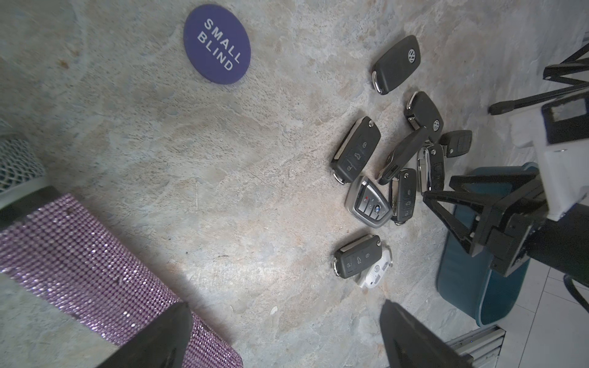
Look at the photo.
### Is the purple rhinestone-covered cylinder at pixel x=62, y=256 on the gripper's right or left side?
left

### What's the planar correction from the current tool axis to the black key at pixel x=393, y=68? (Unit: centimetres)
right 10.9 cm and up 9.9 cm

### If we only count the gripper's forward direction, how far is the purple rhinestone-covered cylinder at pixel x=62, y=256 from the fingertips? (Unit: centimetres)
~1.5 cm

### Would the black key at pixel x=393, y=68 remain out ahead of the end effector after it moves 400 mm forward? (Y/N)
N

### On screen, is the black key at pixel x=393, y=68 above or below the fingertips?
above

